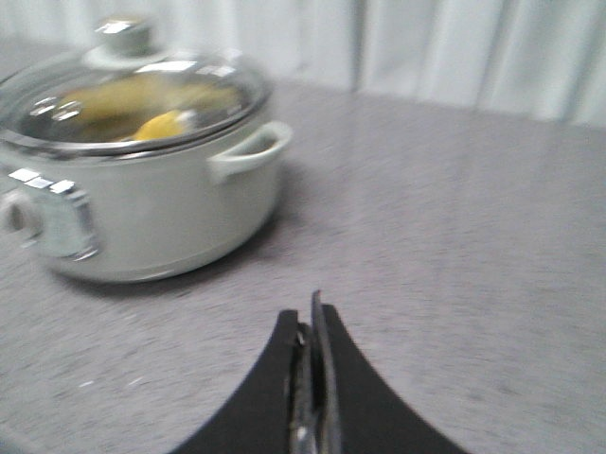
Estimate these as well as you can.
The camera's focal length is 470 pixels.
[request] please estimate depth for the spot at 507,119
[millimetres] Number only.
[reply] 671
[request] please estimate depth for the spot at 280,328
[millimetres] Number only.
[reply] 101
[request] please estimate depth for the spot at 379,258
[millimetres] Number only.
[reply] 442
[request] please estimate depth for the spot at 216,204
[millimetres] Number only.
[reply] 386
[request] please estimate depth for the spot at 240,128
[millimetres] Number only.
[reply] 379
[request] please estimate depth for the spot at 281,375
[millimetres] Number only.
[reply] 82
